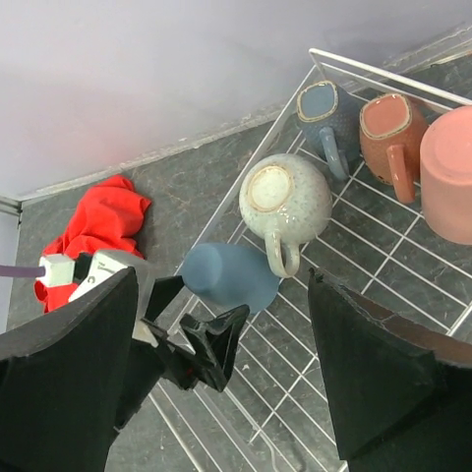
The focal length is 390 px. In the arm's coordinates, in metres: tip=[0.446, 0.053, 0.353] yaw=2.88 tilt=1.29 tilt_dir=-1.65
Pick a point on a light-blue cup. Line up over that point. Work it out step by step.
Light-blue cup: at (231, 275)
Spot straight below the gripper: (387, 339)
Error right in the image ~ -0.115 m
Error up in the image ~ 0.059 m
Image right, in the arm's axes = (cos(yaw), sin(yaw)) = (cos(2.88), sin(2.88)) = (-0.966, 0.259)
Image up, in the arm's axes = (-sin(yaw), cos(yaw)) = (-0.259, -0.966)
Move = error right * image right + error up * image up = -0.115 * (-0.966, 0.259) + 0.059 * (-0.259, -0.966) = (0.096, -0.087) m
New position = tip + move = (0.446, 0.053) + (0.096, -0.087) = (0.542, -0.034) m
Distance to move = sqrt(0.096**2 + (-0.087)**2) = 0.130 m
Lined up before the move (within 0.02 m)? 0.130 >= 0.02, so no
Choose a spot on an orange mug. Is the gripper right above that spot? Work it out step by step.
Orange mug: at (393, 125)
Spot straight below the gripper: (387, 339)
Error right in the image ~ 0.055 m
Error up in the image ~ 0.170 m
Image right, in the arm's axes = (cos(yaw), sin(yaw)) = (cos(2.88), sin(2.88)) = (-0.966, 0.259)
Image up, in the arm's axes = (-sin(yaw), cos(yaw)) = (-0.259, -0.966)
Move = error right * image right + error up * image up = 0.055 * (-0.966, 0.259) + 0.170 * (-0.259, -0.966) = (-0.097, -0.150) m
New position = tip + move = (0.446, 0.053) + (-0.097, -0.150) = (0.349, -0.097) m
Distance to move = sqrt((-0.097)**2 + (-0.150)**2) = 0.179 m
Lined up (within 0.02 m)? 0.179 >= 0.02, so no
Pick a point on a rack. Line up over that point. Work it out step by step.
Rack: at (268, 423)
Spot straight below the gripper: (387, 339)
Error right in the image ~ -0.152 m
Error up in the image ~ -0.091 m
Image right, in the arm's axes = (cos(yaw), sin(yaw)) = (cos(2.88), sin(2.88)) = (-0.966, 0.259)
Image up, in the arm's axes = (-sin(yaw), cos(yaw)) = (-0.259, -0.966)
Move = error right * image right + error up * image up = -0.152 * (-0.966, 0.259) + (-0.091) * (-0.259, -0.966) = (0.170, 0.049) m
New position = tip + move = (0.446, 0.053) + (0.170, 0.049) = (0.616, 0.102) m
Distance to move = sqrt(0.170**2 + 0.049**2) = 0.177 m
Lined up before the move (within 0.02 m)? 0.177 >= 0.02, so no
